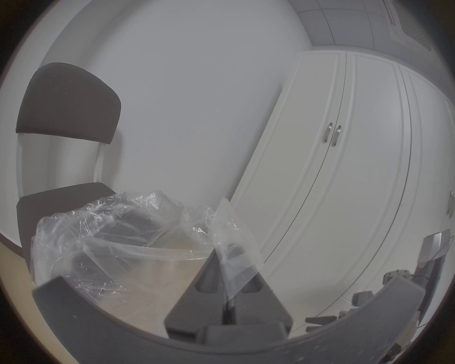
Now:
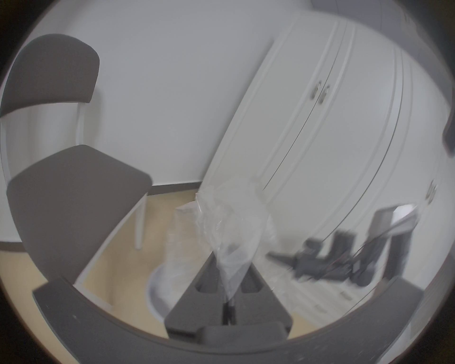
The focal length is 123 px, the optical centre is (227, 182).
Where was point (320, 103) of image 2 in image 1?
[333, 146]
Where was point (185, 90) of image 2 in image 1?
[202, 138]
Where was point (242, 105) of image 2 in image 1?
[256, 153]
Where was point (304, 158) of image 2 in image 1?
[322, 206]
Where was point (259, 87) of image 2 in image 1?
[272, 134]
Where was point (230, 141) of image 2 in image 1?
[245, 189]
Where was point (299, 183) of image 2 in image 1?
[318, 232]
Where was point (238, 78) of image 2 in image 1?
[251, 126]
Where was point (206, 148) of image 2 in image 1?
[221, 193]
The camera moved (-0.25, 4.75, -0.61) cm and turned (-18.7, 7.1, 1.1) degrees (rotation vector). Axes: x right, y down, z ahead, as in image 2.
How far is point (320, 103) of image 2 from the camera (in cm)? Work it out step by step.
Match in image 1: (333, 146)
Lens distortion: too large to triangulate
Depth ≈ 41.9 cm
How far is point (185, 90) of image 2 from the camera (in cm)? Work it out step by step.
Match in image 1: (202, 138)
Lens distortion: too large to triangulate
Depth ≈ 57.9 cm
